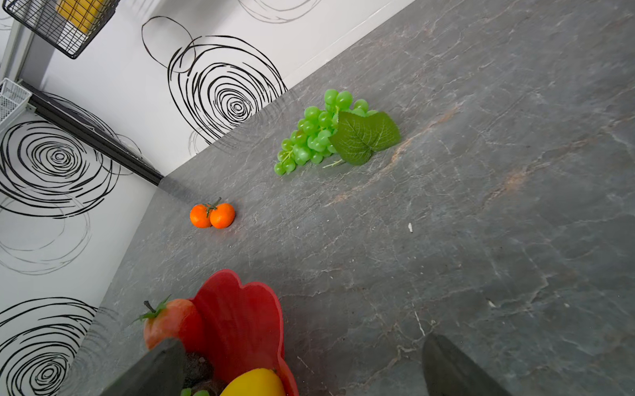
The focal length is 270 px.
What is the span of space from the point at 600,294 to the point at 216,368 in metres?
0.336

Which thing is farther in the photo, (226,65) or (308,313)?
(226,65)

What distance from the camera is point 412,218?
25.6 centimetres

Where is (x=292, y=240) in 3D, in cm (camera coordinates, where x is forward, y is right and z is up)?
(33.7, -3.3, -5.0)

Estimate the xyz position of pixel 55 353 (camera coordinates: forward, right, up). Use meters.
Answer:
(0.593, -0.616, -0.342)

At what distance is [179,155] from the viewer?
838 mm

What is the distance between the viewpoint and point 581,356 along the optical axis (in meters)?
0.156

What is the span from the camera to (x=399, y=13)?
0.456 m

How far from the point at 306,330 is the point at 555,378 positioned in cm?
17.9

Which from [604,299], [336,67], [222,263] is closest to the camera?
[604,299]

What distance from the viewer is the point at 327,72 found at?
0.508 metres

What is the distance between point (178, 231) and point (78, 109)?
539 mm

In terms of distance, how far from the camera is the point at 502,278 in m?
0.193

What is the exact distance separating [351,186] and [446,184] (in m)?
0.105

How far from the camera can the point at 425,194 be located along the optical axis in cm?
26.0

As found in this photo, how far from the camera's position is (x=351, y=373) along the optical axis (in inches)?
8.61

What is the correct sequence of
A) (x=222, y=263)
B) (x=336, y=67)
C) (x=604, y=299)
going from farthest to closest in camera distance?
(x=336, y=67), (x=222, y=263), (x=604, y=299)

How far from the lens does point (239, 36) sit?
556 millimetres

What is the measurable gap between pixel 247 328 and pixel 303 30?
51.4 centimetres

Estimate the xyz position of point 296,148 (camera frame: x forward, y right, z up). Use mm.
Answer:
(380, -31, 66)

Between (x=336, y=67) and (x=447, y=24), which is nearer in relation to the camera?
(x=447, y=24)

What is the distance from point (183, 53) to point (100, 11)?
0.250m

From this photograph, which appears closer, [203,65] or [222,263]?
[222,263]
